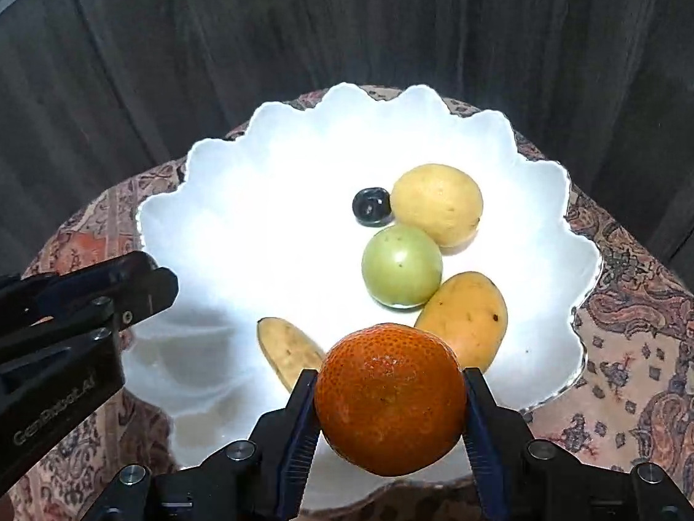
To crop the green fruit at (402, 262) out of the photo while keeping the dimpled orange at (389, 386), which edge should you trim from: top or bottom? top
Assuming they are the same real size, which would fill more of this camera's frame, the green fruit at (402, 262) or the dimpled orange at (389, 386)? the dimpled orange
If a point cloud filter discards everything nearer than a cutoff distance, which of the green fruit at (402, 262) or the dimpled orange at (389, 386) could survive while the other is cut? the green fruit
